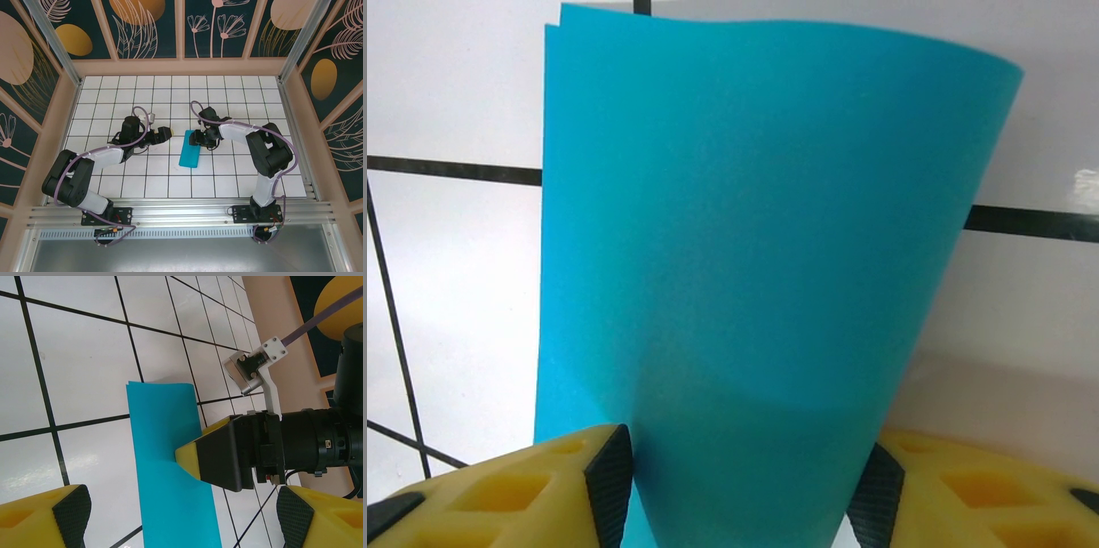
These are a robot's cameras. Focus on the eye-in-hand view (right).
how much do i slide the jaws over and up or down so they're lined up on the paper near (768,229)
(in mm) right 4 mm, then up 47 mm
